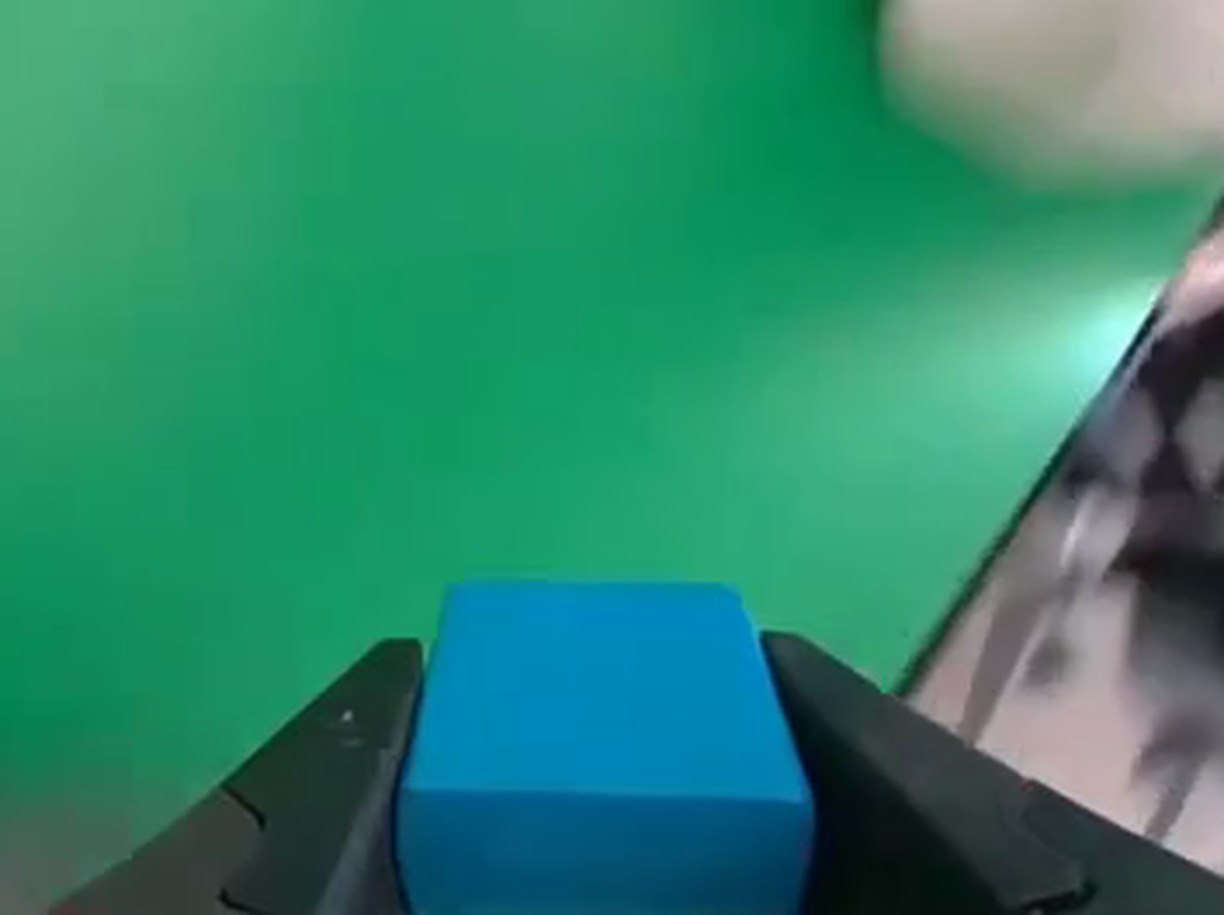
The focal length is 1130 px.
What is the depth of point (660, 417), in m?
0.327
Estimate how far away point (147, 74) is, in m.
0.244
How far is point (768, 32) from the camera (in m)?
0.347
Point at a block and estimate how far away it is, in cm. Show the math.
Pixel: (598, 798)
Edge pixels: (412, 746), (797, 757)
Size in the image = sqrt((797 - 412)**2 + (757 - 746)**2) = 385 px
True size ~ 2.8 cm
Depth = focal length * true size / size in the image = 1130 * 2.8 / 385 = 8.2 cm
